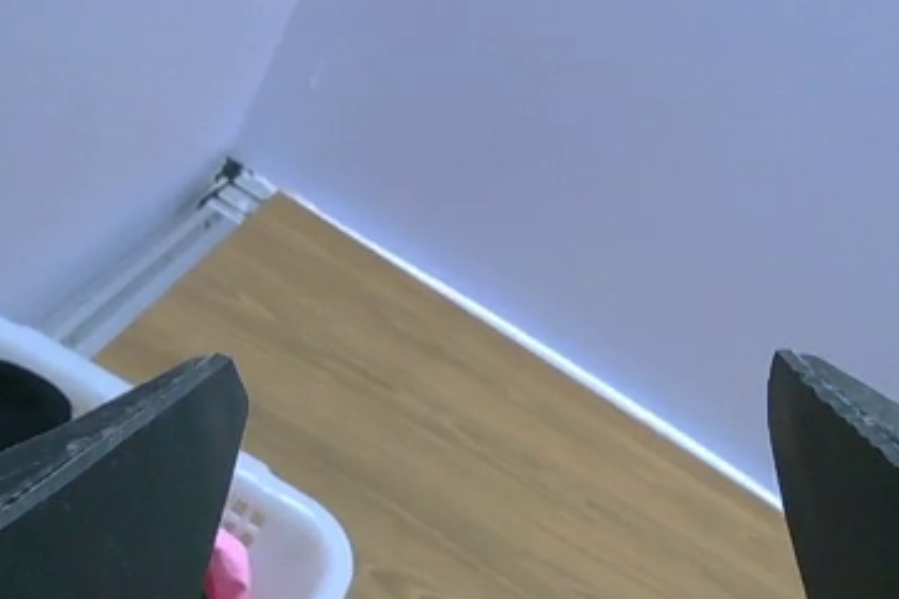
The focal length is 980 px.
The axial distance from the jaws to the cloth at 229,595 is 3.2 inches.
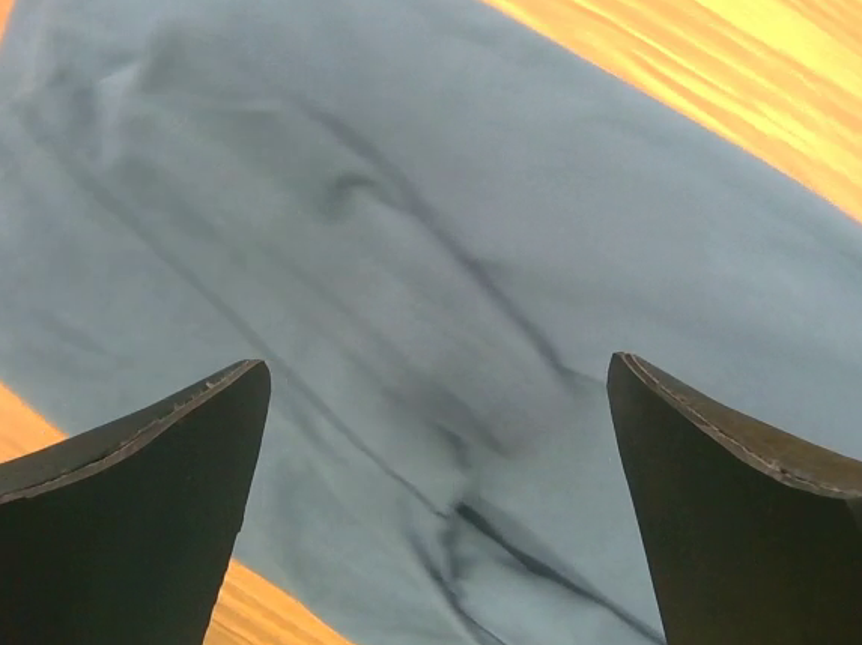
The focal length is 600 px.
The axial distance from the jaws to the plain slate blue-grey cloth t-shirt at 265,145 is 4.8 inches.
